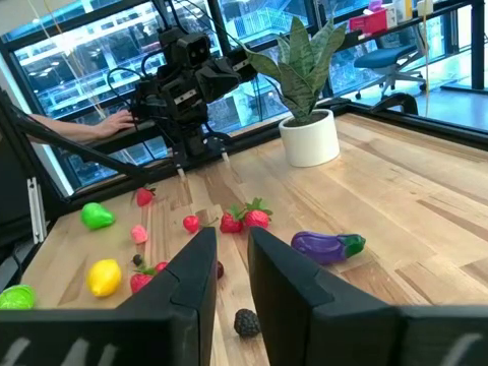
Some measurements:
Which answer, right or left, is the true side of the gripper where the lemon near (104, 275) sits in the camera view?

left

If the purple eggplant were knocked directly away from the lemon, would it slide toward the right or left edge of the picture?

right

